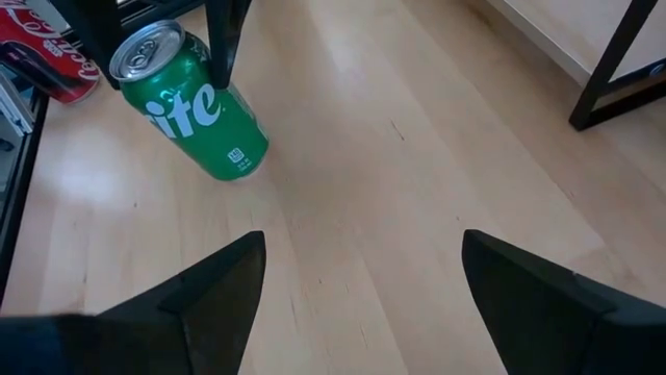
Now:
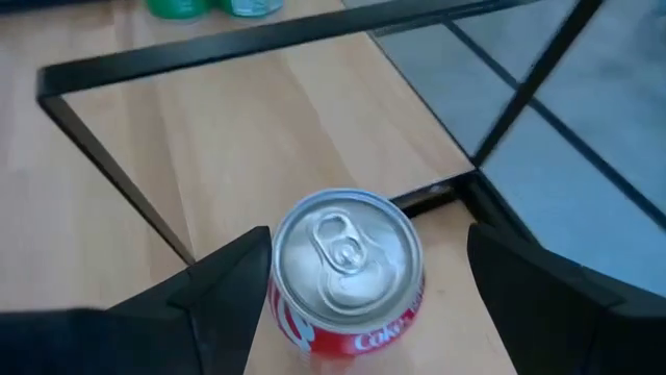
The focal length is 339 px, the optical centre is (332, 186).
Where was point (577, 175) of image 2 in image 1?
out of view
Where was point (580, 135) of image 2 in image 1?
out of view
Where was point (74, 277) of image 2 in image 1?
[438, 135]
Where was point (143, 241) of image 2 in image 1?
[483, 102]
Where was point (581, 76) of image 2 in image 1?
out of view
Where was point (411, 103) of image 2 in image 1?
out of view
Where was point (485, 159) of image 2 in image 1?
out of view
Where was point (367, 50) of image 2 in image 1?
out of view
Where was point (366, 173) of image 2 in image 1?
out of view
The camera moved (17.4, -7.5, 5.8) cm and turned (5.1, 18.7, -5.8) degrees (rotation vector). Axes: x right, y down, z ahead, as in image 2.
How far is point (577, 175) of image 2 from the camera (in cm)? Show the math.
Match in image 1: out of view, so can't triangulate
Depth by eye ≈ 142.3 cm
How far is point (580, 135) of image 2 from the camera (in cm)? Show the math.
Match in image 1: out of view, so can't triangulate
Depth by eye ≈ 154.2 cm
